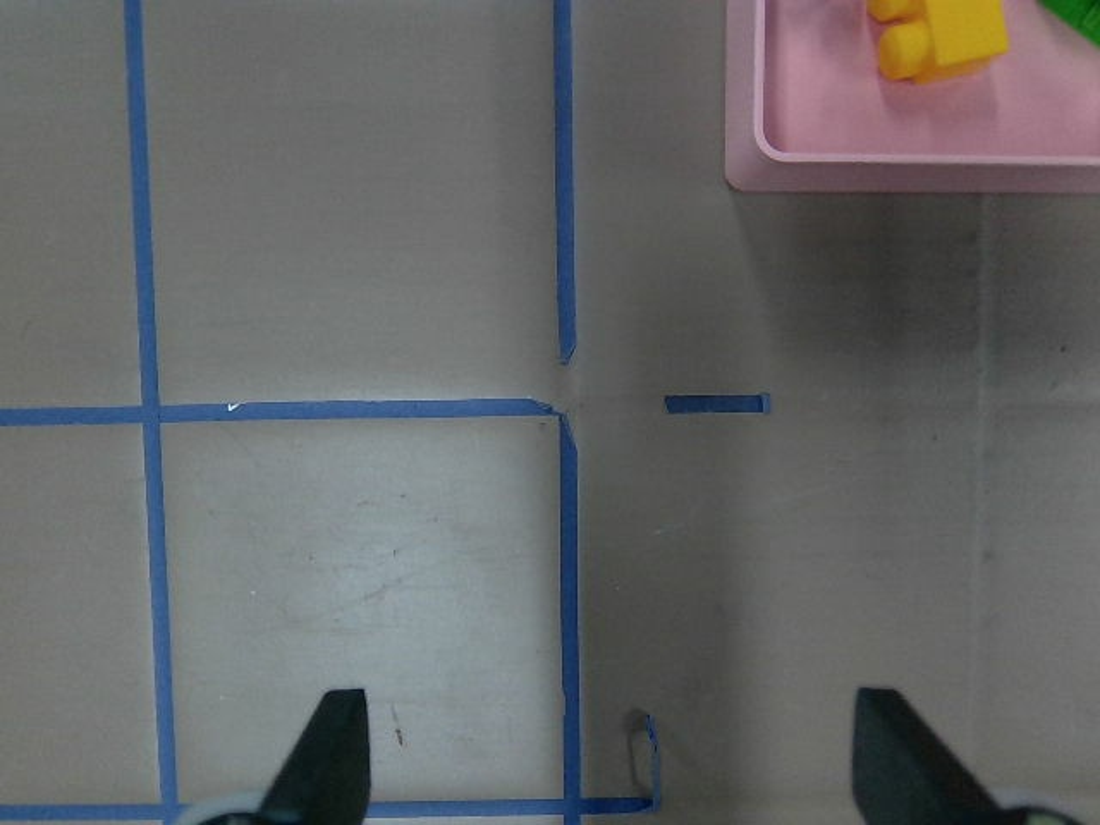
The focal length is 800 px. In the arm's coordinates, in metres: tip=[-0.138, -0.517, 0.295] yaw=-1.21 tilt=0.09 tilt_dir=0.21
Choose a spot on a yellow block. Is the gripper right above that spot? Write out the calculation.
Yellow block: at (937, 38)
Spot straight below the gripper: (573, 503)
Gap right in the image ≈ 0.191 m
Gap up in the image ≈ 0.242 m
Image right, in the arm's axes = (cos(yaw), sin(yaw)) = (cos(-1.21), sin(-1.21)) = (0.353, -0.936)
Image up, in the arm's axes = (-sin(yaw), cos(yaw)) = (0.936, 0.353)
Move = gap right · image right + gap up · image up = 0.191 · (0.353, -0.936) + 0.242 · (0.936, 0.353) = (0.294, -0.093) m
Goal = tip + move = (-0.138, -0.517) + (0.294, -0.093) = (0.156, -0.610) m
Length of the move = √(0.294² + (-0.093)²) = 0.308 m
Lined up (within 0.02 m)? 0.308 ≥ 0.02, so no
